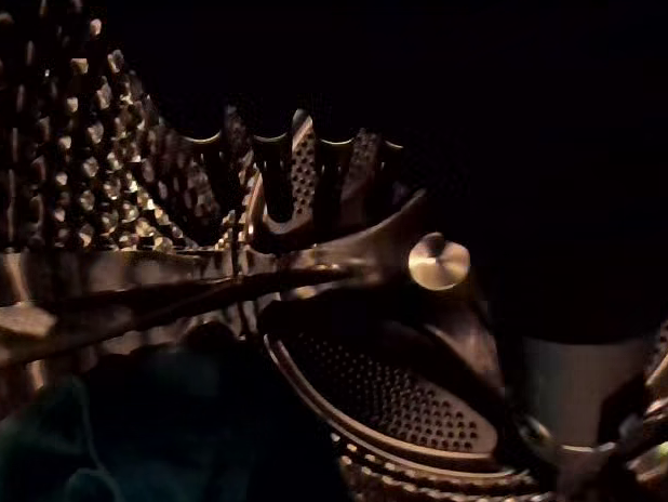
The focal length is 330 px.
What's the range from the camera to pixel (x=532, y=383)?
About 0.071 m.
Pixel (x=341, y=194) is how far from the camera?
About 0.119 m.
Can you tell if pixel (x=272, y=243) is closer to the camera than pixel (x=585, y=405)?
Nope.
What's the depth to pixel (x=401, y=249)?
About 0.139 m.
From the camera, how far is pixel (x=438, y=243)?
About 0.134 m.
